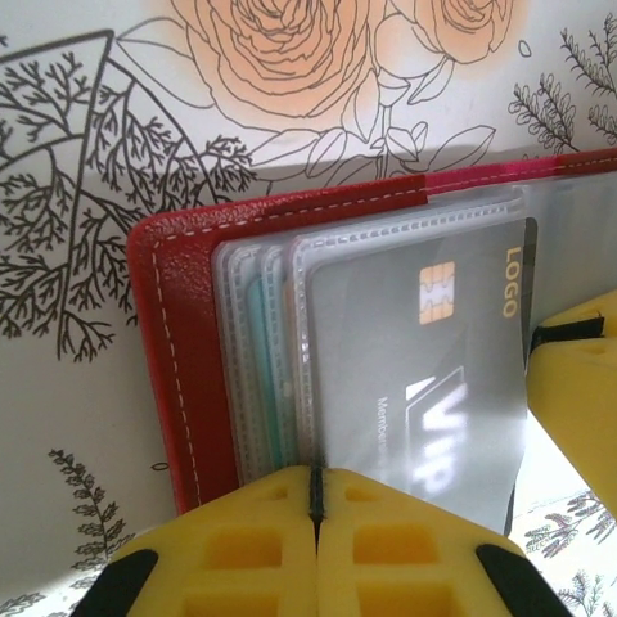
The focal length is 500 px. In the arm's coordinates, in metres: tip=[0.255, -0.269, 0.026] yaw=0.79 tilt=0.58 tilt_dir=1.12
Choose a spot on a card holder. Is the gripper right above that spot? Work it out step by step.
Card holder: pixel (171, 244)
Going straight down, the gripper lands at: (283, 460)
Offset right in the image ≈ -0.021 m
Offset up in the image ≈ 0.048 m
Image right, in the arm's axes = (cos(yaw), sin(yaw)) = (cos(0.79), sin(0.79)) = (0.704, 0.710)
Image up, in the arm's axes = (-sin(yaw), cos(yaw)) = (-0.710, 0.704)
Move = offset right × image right + offset up × image up = -0.021 × (0.704, 0.710) + 0.048 × (-0.710, 0.704) = (-0.049, 0.019) m
New position = tip + move = (0.255, -0.269) + (-0.049, 0.019) = (0.206, -0.250) m
Length of the move = √((-0.049)² + 0.019²) = 0.053 m
Lined up (within 0.02 m)? 0.053 ≥ 0.02, so no
